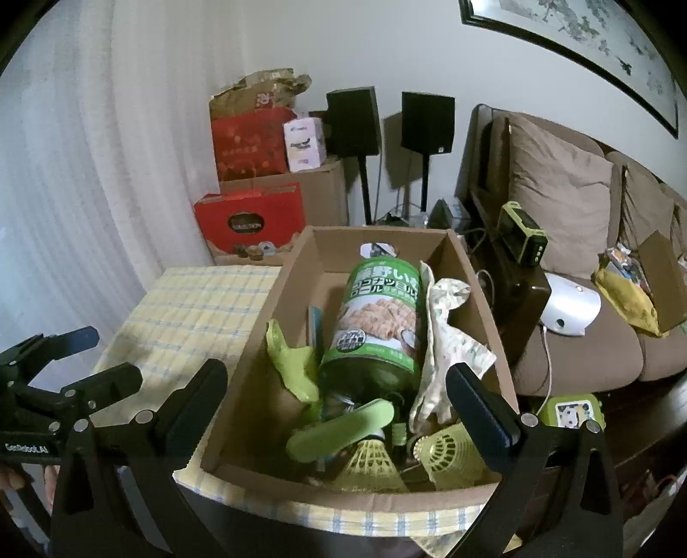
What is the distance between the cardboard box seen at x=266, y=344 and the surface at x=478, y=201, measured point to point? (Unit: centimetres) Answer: 84.8 cm
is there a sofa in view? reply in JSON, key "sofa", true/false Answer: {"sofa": true}
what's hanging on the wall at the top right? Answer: a framed picture
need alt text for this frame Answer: A robot gripper's view of an open cardboard box of mixed items on a table in a living room.
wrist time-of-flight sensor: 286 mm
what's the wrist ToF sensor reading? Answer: The wrist time-of-flight sensor reads 286 mm.
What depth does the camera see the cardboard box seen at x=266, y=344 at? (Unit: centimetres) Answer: 25.0 cm
